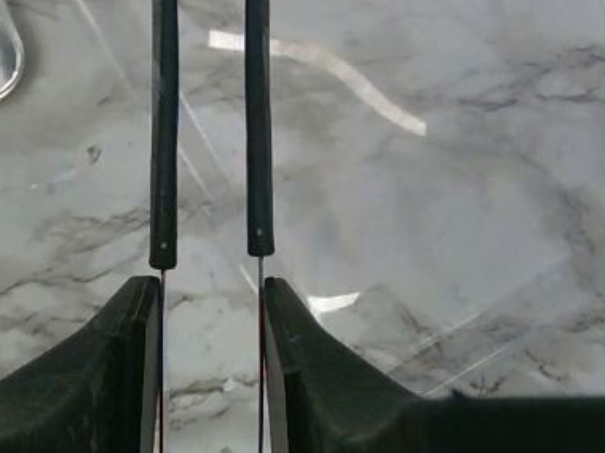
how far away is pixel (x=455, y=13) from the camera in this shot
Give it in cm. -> about 30.4 cm
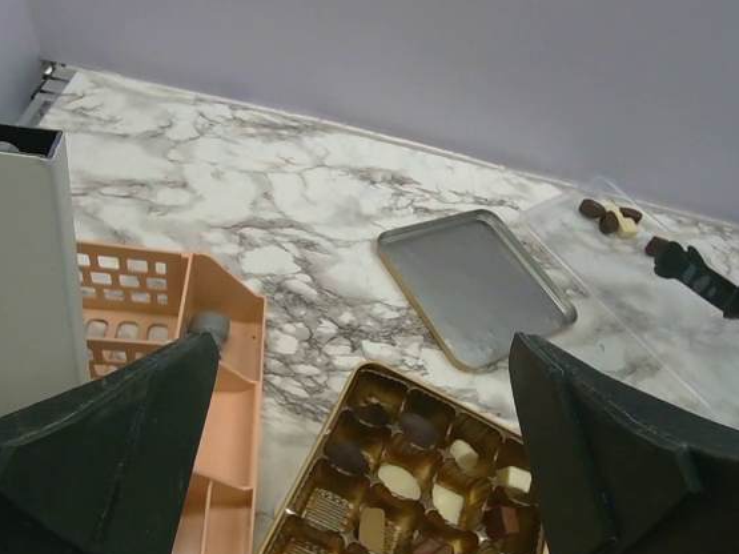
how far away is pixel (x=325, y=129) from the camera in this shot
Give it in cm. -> about 70.0 cm
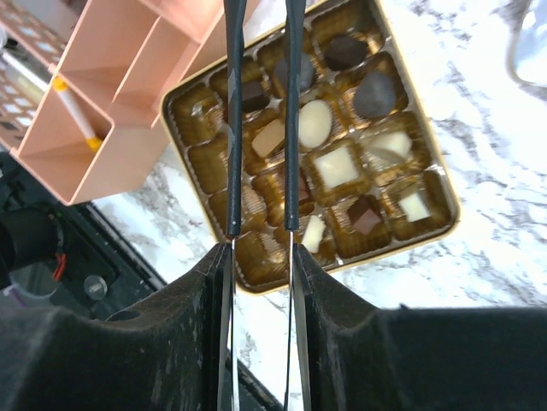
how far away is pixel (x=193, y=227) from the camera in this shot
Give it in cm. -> about 34.4 cm
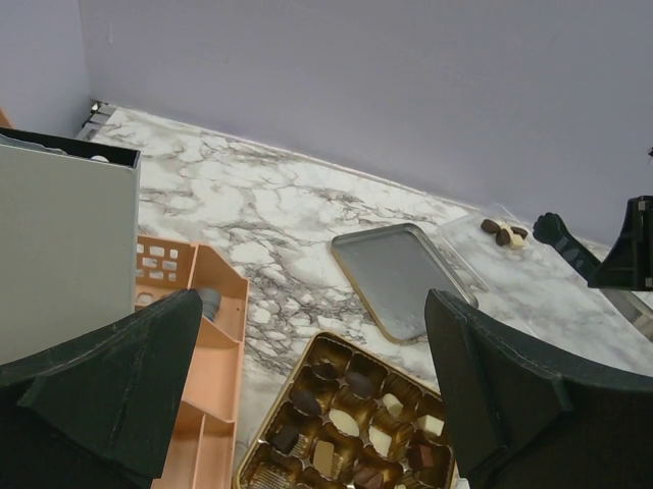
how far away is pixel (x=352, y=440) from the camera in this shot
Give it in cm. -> about 37.9 cm
